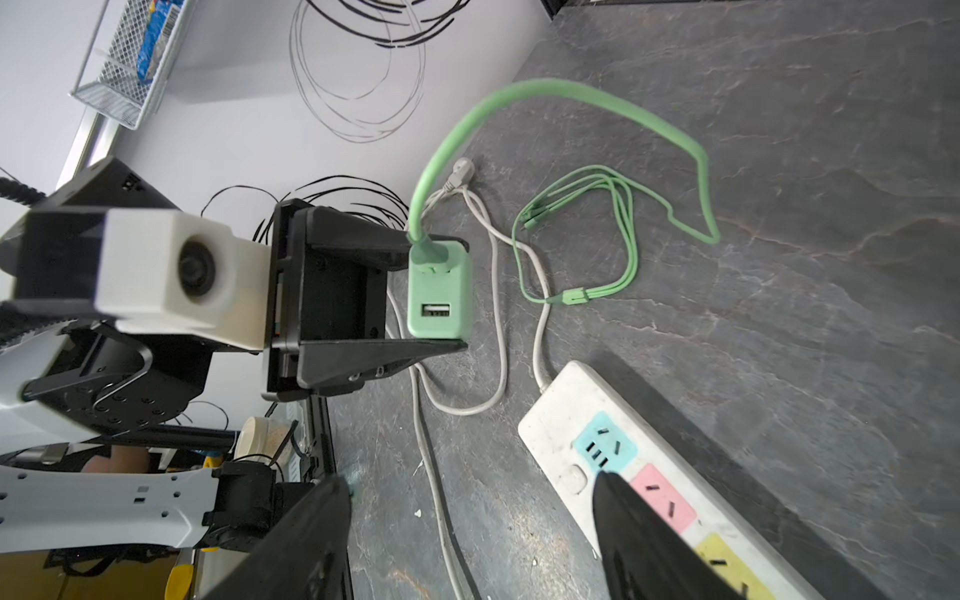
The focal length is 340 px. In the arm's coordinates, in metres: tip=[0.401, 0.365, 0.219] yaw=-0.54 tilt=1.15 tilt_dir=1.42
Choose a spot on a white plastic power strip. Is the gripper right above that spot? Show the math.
White plastic power strip: pixel (585, 434)
Spot straight below the gripper: (661, 500)
Offset right in the image ≈ -0.034 m
Offset up in the image ≈ 0.040 m
Image right, in the arm's axes = (cos(yaw), sin(yaw)) = (cos(-0.54), sin(-0.54)) = (0.858, -0.514)
Image up, in the arm's axes = (-sin(yaw), cos(yaw)) = (0.514, 0.858)
Move = offset right × image right + offset up × image up = -0.034 × (0.858, -0.514) + 0.040 × (0.514, 0.858) = (-0.009, 0.052) m
New position = tip + move = (0.401, 0.365) + (-0.009, 0.052) = (0.392, 0.417) m
Length of the move = √((-0.009)² + 0.052²) = 0.053 m
Lined up (within 0.02 m)? 0.053 ≥ 0.02, so no
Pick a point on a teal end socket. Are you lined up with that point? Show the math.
Teal end socket: pixel (441, 284)
Spot straight below the gripper: (661, 500)
Offset right in the image ≈ -0.017 m
Offset up in the image ≈ 0.074 m
Image right, in the arm's axes = (cos(yaw), sin(yaw)) = (cos(-0.54), sin(-0.54)) = (0.858, -0.514)
Image up, in the arm's axes = (-sin(yaw), cos(yaw)) = (0.514, 0.858)
Move = offset right × image right + offset up × image up = -0.017 × (0.858, -0.514) + 0.074 × (0.514, 0.858) = (0.023, 0.072) m
New position = tip + move = (0.401, 0.365) + (0.023, 0.072) = (0.424, 0.437) m
Length of the move = √(0.023² + 0.072²) = 0.076 m
Lined up (within 0.02 m)? 0.076 ≥ 0.02, so no
